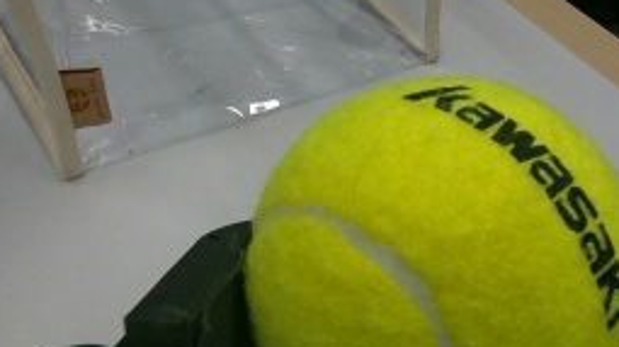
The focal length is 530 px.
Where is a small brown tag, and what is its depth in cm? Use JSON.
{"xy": [86, 98], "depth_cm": 24.7}
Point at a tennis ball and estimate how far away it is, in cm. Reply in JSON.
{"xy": [447, 275], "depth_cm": 6.5}
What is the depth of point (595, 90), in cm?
39.0
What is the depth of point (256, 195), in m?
0.280
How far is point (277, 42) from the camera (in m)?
0.366
